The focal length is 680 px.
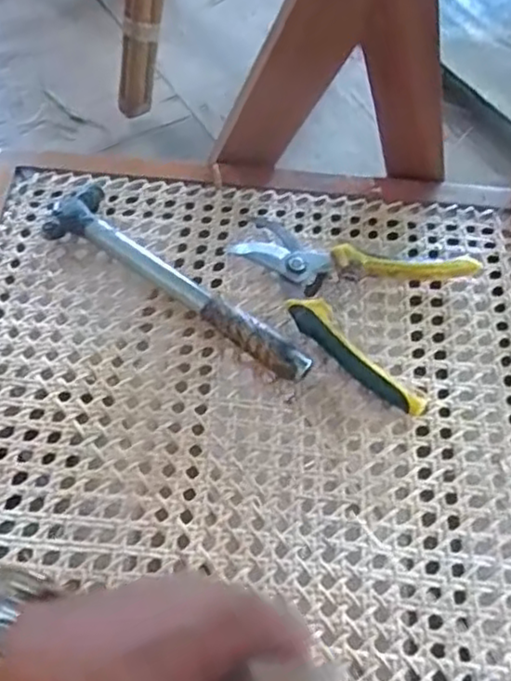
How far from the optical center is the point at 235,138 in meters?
0.548

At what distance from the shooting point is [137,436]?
1.468 feet

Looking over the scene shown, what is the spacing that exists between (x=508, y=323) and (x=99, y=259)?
0.312 m

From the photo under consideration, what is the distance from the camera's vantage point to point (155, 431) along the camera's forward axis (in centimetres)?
45.0

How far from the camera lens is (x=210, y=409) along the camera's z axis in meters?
0.460

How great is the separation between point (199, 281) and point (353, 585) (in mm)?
240

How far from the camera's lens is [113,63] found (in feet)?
4.117

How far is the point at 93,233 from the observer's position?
0.512 metres

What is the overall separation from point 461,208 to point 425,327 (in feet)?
0.395

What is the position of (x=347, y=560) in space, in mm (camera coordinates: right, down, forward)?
(55, 133, 416)

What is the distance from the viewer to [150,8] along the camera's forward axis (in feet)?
3.508

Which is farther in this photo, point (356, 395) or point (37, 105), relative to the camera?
point (37, 105)

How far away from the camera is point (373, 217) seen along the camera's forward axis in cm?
55.0

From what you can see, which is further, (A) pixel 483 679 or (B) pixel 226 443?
(B) pixel 226 443

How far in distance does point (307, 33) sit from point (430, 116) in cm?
12.1

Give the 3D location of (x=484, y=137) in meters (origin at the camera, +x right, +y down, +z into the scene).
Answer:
(0.420, -0.374, 1.248)

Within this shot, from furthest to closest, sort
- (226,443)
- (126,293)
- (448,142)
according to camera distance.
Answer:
(448,142), (126,293), (226,443)

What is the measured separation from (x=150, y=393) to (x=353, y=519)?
0.157 metres

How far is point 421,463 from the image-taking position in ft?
1.475

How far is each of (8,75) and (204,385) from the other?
1.068 metres

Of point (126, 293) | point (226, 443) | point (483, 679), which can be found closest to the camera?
point (483, 679)

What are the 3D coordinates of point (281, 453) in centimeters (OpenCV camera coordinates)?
(1.7, 7.4, 44.7)

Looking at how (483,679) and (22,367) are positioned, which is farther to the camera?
(22,367)
